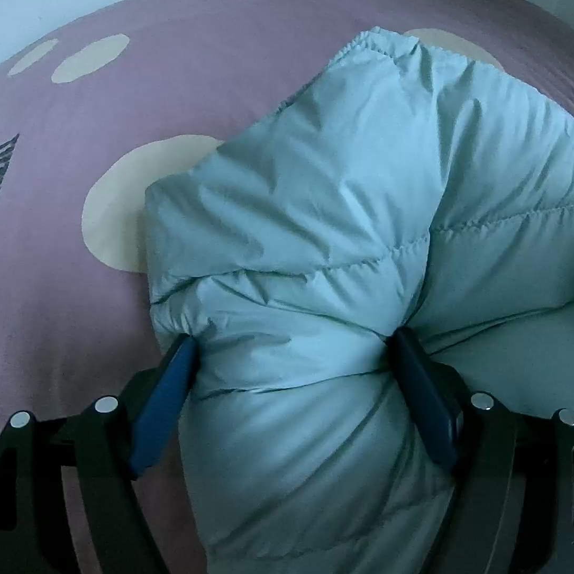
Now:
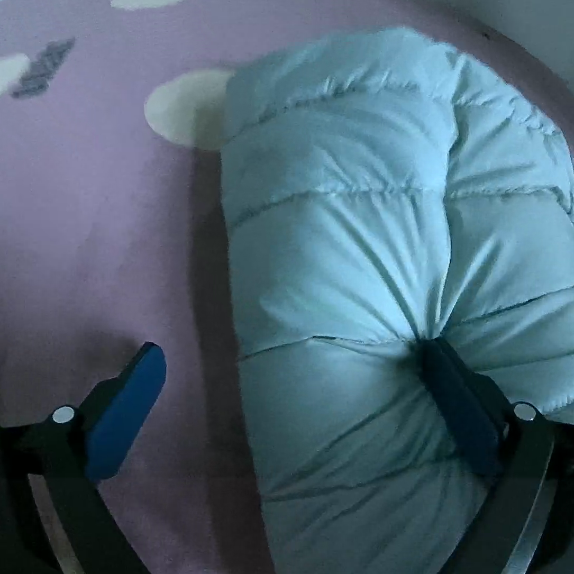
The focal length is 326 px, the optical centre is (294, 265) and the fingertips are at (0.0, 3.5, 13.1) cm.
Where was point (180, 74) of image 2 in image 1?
[119, 158]
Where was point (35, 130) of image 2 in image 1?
out of view
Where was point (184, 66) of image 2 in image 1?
[124, 146]
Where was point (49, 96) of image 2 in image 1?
out of view
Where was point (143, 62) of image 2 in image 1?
[82, 149]
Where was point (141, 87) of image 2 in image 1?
[80, 185]
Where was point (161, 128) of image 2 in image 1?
[97, 248]
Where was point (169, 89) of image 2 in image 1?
[105, 186]
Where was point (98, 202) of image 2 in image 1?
[50, 339]
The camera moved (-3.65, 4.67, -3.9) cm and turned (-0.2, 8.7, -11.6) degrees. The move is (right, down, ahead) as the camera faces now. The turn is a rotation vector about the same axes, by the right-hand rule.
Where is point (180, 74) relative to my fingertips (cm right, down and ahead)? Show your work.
Match in image 1: (119, 158)
Lens distortion: noticeable, but triangulation still works here
Corrected for the turn = (119, 158) rotated by (0.2, -8.7, 11.6) degrees = (78, 105)
Disparity in x = 78 − 180 = -102 px
Pixels from centre = 78 − 294 = -216 px
Depth = (focal length × move right − pixels from centre × move ahead) / disparity = (326 × (-3.65) − (-216) × (-3.9)) / (-102) = (-1189.9 − 842.4) / (-102) = -2032.3 / (-102) = 19.9 cm
Right of the camera ≈ -8.4 cm
Down from the camera ≈ -14.1 cm
From the fingertips = (right, down, depth) − fingertips = (-8.4, -14.1, 19.9) − (0.0, 3.5, 13.1) = (-8.4, -17.6, 6.8) cm
Is that point where the fingertips would close? no
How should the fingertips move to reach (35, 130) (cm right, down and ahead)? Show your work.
Match in image 1: out of view, so can't triangulate
Depth ≈ 15.0 cm
Right of the camera ≈ -17.3 cm
Down from the camera ≈ -9.0 cm
From the fingertips = (right, down, depth) − fingertips = (-17.3, -9.0, 15.0) − (0.0, 3.5, 13.1) = (-17.3, -12.5, 1.9) cm
Is that point where the fingertips would close? no
